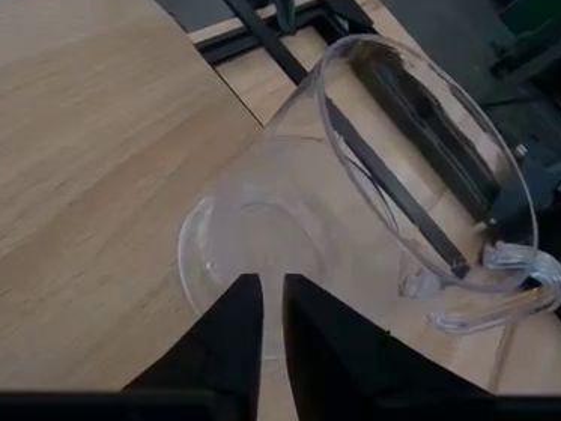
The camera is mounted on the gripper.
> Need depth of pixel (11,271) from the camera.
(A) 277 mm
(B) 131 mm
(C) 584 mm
(B) 131 mm
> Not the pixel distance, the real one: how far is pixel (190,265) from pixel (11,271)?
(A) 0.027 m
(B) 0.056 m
(B) 0.056 m
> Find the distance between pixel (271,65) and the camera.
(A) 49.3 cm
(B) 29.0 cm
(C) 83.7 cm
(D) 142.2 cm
(A) 49.3 cm
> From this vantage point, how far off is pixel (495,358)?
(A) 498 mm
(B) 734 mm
(A) 498 mm
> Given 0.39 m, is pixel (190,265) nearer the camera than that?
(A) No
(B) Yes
(B) Yes
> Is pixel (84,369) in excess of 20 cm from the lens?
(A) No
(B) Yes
(A) No
